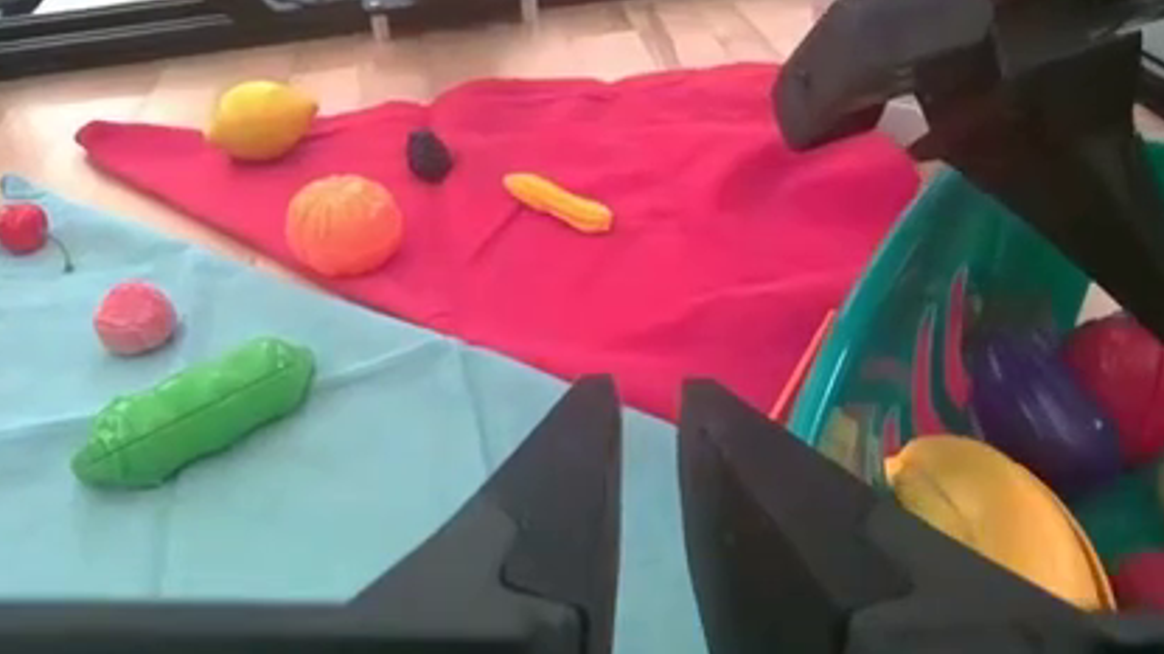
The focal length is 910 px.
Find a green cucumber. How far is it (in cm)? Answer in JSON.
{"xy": [175, 422], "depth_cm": 32.6}
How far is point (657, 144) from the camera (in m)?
0.49
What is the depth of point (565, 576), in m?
0.06
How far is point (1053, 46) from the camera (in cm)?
20.6
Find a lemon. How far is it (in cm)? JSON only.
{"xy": [262, 116], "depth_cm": 49.6}
